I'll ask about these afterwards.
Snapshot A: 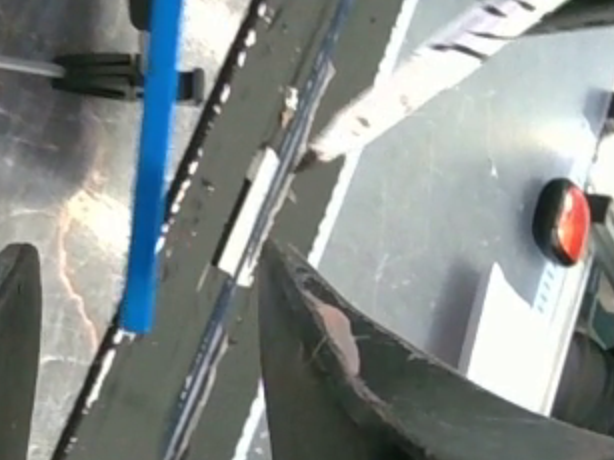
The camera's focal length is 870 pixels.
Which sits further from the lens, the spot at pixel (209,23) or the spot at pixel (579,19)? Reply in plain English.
In terms of distance to the camera, between the spot at pixel (579,19) and the spot at pixel (209,23) the larger belongs to the spot at pixel (209,23).
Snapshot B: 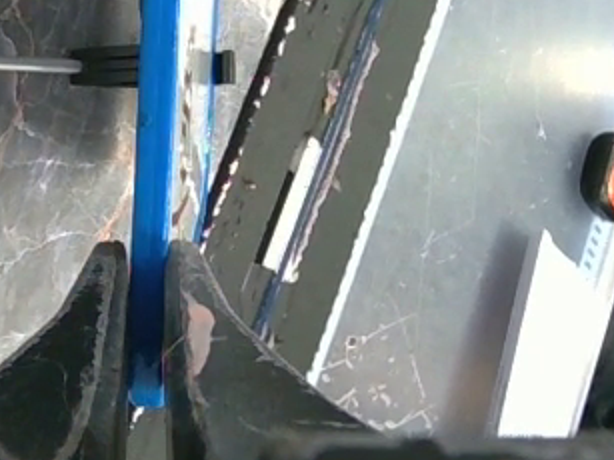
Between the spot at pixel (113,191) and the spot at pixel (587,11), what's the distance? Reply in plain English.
The 3D distance between the spot at pixel (113,191) and the spot at pixel (587,11) comes to 49.7 cm.
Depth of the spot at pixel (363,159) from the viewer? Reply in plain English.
Seen from the camera, the spot at pixel (363,159) lies at a depth of 47.9 cm.
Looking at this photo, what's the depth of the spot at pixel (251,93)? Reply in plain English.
The distance from the camera to the spot at pixel (251,93) is 39.7 cm.
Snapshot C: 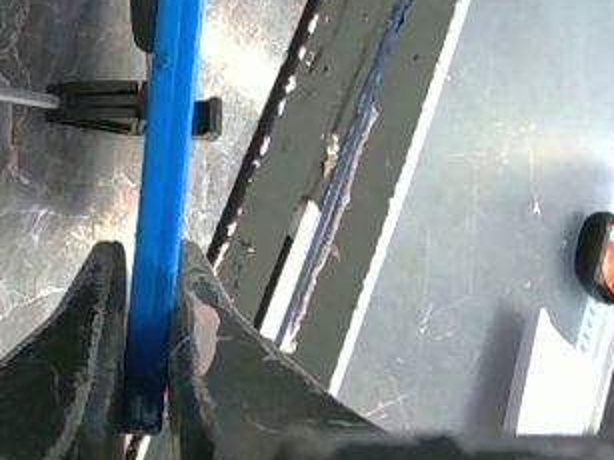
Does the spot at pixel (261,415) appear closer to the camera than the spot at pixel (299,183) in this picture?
Yes
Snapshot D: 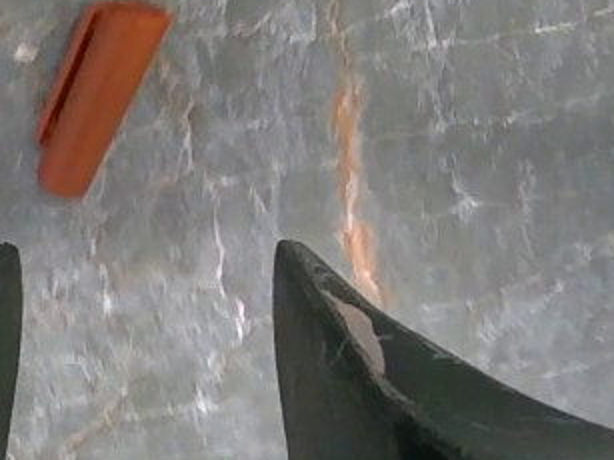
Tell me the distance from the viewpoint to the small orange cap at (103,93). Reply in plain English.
In camera coordinates, the small orange cap at (103,93) has a depth of 15.8 cm.
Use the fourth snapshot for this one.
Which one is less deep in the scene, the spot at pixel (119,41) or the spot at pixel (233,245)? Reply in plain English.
Weighing the spot at pixel (119,41) against the spot at pixel (233,245) for camera distance, the nearer is the spot at pixel (119,41).
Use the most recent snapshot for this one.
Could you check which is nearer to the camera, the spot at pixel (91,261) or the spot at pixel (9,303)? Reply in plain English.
Comparing the spot at pixel (91,261) and the spot at pixel (9,303), the smaller distance from the camera belongs to the spot at pixel (9,303).
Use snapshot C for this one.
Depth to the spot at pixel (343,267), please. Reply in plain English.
The z-distance from the camera to the spot at pixel (343,267) is 45.5 cm.
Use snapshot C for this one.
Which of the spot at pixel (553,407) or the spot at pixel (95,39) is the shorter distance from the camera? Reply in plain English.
From the camera's viewpoint, the closer of the spot at pixel (553,407) and the spot at pixel (95,39) is the spot at pixel (95,39).
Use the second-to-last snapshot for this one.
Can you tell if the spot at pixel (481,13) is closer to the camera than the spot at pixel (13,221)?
No
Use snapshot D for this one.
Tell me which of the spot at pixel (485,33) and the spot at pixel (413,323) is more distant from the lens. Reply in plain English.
When the spot at pixel (485,33) and the spot at pixel (413,323) are compared by camera distance, the farther is the spot at pixel (413,323).
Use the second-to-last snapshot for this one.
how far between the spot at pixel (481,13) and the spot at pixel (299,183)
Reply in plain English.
The distance from the spot at pixel (481,13) to the spot at pixel (299,183) is 21.0 cm.
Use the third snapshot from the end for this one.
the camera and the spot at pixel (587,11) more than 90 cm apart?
No
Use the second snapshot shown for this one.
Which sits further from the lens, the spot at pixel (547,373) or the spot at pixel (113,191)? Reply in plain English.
From the camera's viewpoint, the farther of the spot at pixel (113,191) and the spot at pixel (547,373) is the spot at pixel (547,373).
